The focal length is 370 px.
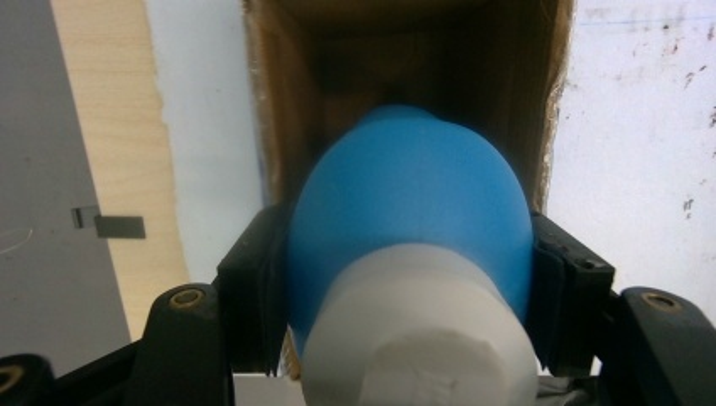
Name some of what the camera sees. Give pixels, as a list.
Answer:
- white cap (417, 330)
- box (321, 76)

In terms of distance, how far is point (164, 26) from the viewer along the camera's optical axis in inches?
10.69

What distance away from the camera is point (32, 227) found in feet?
3.375

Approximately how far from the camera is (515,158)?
0.141m

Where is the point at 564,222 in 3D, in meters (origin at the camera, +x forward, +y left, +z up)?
(0.297, -0.168, -0.015)

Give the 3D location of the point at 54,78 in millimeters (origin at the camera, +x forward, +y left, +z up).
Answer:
(914, 763, 313)

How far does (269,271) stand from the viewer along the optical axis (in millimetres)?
74

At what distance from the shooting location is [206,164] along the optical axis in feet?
0.985

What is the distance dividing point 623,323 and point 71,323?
1454mm

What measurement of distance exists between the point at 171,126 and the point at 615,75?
341 millimetres

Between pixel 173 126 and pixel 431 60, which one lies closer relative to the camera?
pixel 431 60

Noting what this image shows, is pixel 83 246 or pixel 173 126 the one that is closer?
pixel 173 126

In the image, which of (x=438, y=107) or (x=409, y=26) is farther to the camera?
(x=438, y=107)

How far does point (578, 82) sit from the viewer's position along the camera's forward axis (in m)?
0.268

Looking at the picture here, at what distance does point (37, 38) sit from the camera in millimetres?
893

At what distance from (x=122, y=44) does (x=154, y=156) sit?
0.291 feet

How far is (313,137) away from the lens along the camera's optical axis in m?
0.216

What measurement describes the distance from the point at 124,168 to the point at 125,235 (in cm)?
6.4
